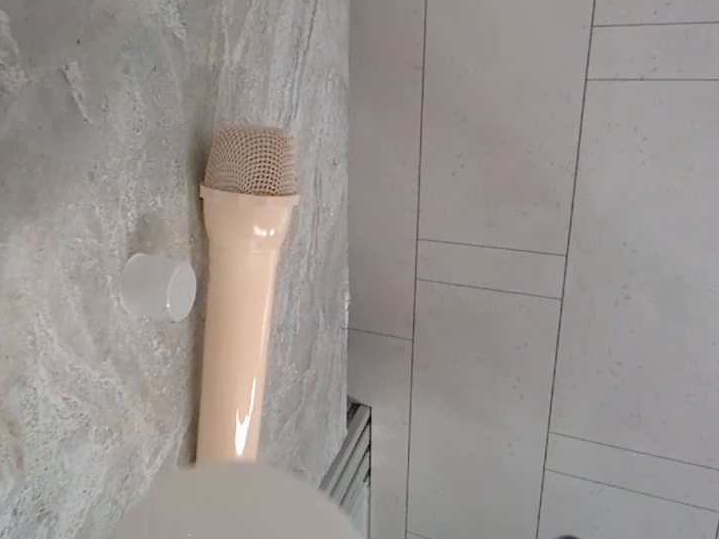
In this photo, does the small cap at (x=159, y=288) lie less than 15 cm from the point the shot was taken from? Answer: no
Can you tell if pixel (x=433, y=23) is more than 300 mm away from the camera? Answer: yes
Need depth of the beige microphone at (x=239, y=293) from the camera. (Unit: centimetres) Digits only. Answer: 33.4
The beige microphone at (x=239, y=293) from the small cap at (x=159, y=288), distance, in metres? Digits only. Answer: 0.065
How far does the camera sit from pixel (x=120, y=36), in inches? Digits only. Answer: 10.0
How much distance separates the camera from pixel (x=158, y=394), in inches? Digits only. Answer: 12.6
